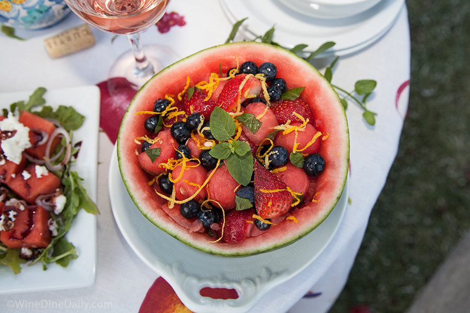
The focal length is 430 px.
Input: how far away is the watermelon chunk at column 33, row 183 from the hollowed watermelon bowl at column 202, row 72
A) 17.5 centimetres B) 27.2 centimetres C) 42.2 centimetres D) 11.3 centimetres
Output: A)
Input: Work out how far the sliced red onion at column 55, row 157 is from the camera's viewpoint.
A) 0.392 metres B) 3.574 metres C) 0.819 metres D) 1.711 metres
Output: A)
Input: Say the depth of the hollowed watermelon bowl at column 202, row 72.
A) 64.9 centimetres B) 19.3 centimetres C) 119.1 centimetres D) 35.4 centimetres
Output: D)
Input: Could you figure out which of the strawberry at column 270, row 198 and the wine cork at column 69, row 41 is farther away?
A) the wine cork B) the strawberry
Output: A)
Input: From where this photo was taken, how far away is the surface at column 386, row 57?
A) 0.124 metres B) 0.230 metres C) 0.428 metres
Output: C)
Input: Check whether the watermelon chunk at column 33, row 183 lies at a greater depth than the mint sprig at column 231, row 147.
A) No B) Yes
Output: B)
